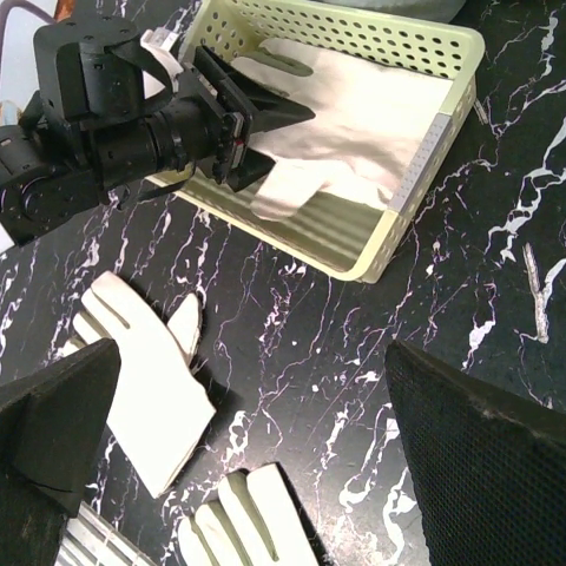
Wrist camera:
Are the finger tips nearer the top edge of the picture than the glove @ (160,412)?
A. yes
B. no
A
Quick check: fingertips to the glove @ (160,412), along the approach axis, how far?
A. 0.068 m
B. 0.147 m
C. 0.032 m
B
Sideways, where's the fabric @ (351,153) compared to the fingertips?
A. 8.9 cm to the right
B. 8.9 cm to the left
A
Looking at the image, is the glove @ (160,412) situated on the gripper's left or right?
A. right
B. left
B
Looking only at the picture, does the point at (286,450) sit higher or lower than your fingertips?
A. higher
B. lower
B
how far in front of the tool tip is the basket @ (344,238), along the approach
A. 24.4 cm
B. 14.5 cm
A
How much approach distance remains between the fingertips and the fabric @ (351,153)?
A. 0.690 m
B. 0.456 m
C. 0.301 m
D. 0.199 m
C
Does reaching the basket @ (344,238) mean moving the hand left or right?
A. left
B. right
B
